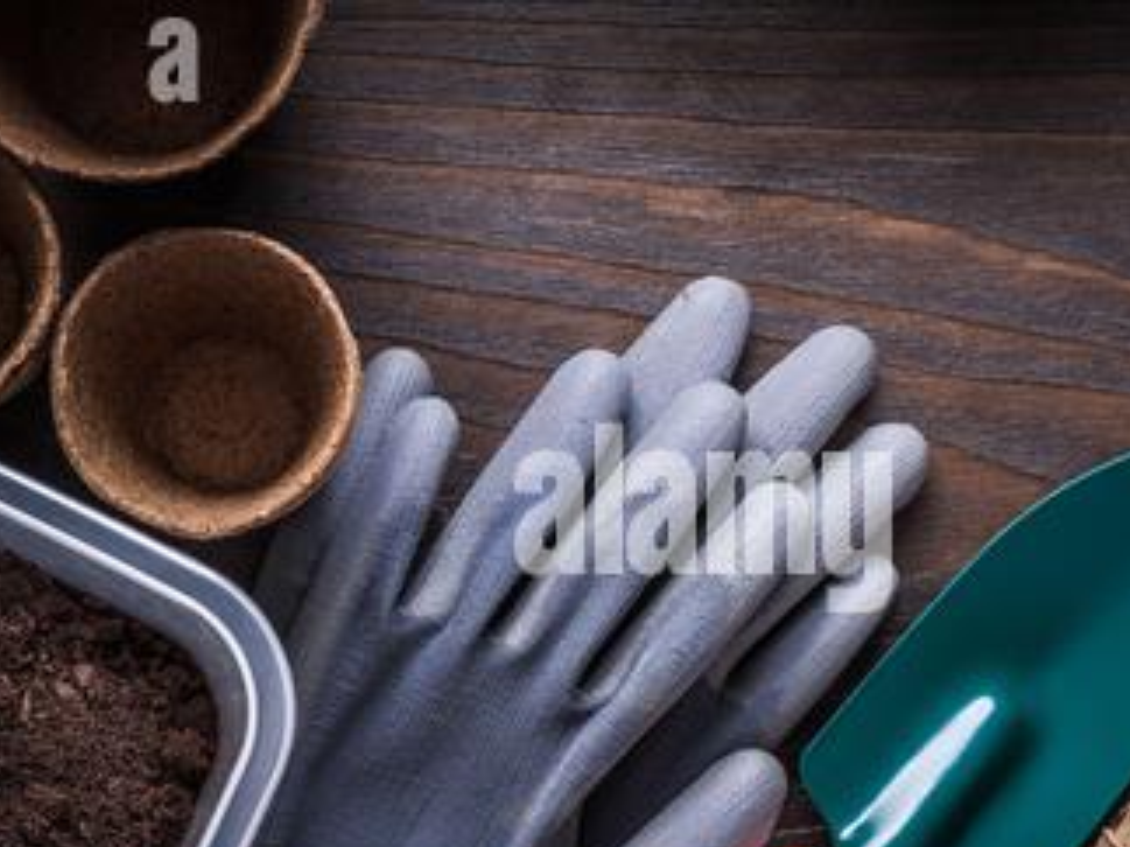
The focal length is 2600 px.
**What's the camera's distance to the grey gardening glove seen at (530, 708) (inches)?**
The grey gardening glove seen at (530, 708) lies at roughly 24.9 inches from the camera.

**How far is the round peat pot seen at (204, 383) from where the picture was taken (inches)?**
The camera is separated from the round peat pot seen at (204, 383) by 24.7 inches.

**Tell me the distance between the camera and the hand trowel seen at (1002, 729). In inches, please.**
The distance between the lens and the hand trowel seen at (1002, 729) is 25.4 inches.

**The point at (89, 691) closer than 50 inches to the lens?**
Yep.

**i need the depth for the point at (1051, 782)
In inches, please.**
Looking through the camera, the point at (1051, 782) is about 25.3 inches away.

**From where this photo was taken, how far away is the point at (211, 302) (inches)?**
From the viewpoint of this photo, the point at (211, 302) is 24.4 inches away.

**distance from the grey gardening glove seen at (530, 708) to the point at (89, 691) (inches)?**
Taking depth into account, the grey gardening glove seen at (530, 708) and the point at (89, 691) are 4.3 inches apart.

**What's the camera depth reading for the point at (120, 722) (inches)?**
In camera coordinates, the point at (120, 722) has a depth of 22.6 inches.

